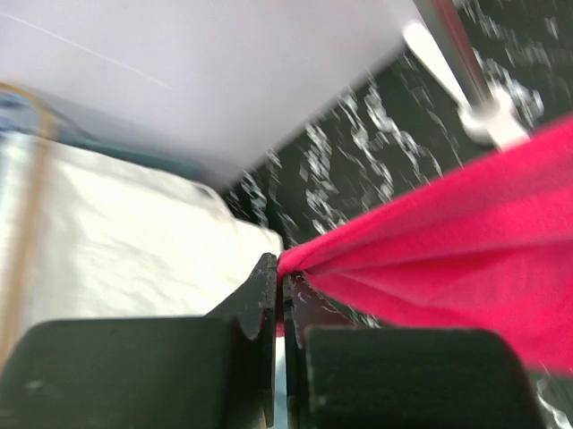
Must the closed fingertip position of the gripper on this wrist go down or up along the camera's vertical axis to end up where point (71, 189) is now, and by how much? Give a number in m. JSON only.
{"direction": "up", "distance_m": 0.054}

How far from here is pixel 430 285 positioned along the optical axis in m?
0.148

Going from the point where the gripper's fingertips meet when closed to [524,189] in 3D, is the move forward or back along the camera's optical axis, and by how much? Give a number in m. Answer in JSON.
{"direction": "back", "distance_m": 0.024}

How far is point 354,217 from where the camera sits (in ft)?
1.690

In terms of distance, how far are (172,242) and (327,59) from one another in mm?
351

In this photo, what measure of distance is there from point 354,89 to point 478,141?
8.90 inches

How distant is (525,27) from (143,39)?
0.473m

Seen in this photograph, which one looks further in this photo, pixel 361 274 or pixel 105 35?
pixel 105 35

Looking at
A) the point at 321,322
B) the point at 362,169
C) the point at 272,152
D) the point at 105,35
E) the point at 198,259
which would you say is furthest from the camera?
the point at 272,152

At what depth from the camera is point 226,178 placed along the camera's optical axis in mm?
686

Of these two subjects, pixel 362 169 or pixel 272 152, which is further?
pixel 272 152

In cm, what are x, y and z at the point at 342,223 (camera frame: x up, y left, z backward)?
(-0.9, -8.2, -52.4)

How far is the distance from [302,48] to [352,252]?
43.7 cm

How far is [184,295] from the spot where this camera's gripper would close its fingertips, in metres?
0.347

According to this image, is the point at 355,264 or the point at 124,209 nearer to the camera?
the point at 355,264

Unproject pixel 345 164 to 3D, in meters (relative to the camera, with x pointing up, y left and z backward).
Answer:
(0.083, -0.090, -0.549)

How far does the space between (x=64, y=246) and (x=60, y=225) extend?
24 millimetres

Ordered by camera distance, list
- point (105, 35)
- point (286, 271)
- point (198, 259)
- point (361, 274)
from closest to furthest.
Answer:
point (286, 271), point (361, 274), point (105, 35), point (198, 259)

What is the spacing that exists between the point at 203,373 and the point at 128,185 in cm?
49.3

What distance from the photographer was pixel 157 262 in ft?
1.493

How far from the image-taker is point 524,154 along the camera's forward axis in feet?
0.383

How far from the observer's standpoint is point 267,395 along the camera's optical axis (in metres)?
0.062

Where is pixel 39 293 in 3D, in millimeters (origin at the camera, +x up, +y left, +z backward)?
(-73, 239, -333)

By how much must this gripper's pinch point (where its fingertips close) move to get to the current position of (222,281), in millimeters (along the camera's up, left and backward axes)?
(-73, 92, -353)

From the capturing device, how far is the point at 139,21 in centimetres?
39.5

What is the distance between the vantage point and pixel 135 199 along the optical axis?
471mm

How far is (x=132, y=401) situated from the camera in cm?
2.9
